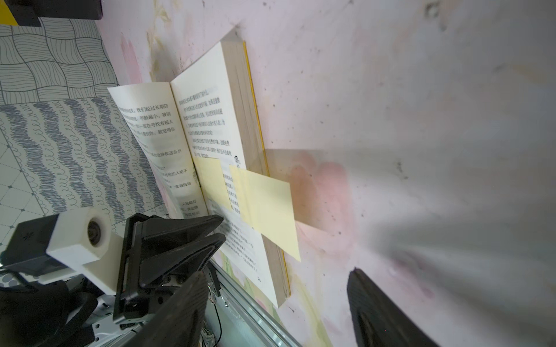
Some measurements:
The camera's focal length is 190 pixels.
To keep the book in view, which half of the photo should you cover, the right or left?
Right.
Want the book farther from the image centre? Push it from which side, left or right?
Right.
Cropping in from just one edge, from which edge, top or bottom, would the pale yellow sticky note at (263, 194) survive longer than the book?
Top.
